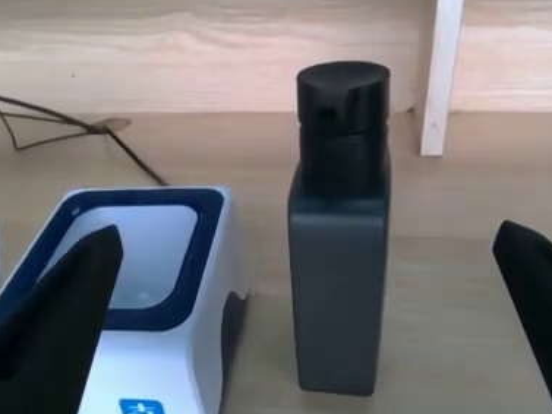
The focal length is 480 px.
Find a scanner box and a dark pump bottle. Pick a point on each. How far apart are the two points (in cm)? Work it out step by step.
Scanner box: pixel (176, 316), depth ~ 18.3 cm
Dark pump bottle: pixel (338, 199), depth ~ 16.4 cm
Gap across the image ~ 7.3 cm
Depth gap = 18.3 - 16.4 = 1.9 cm
Straight-line distance = sqrt(gap across the image**2 + depth gap**2) = sqrt(7.3**2 + 1.9**2) = 7.5 cm
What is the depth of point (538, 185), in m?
0.35
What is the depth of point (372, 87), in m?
0.15
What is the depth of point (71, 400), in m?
0.09
